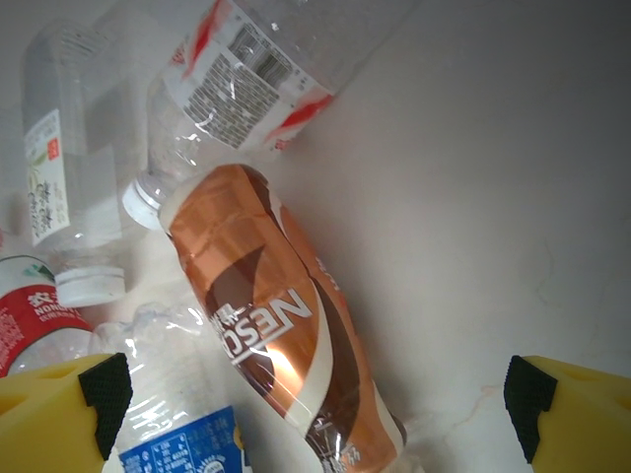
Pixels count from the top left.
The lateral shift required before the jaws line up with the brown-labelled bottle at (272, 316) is 1.7 centimeters left.
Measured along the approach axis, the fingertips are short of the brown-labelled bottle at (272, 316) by 4.5 centimeters.
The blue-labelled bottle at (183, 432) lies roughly 11.5 centimeters from the fingertips.
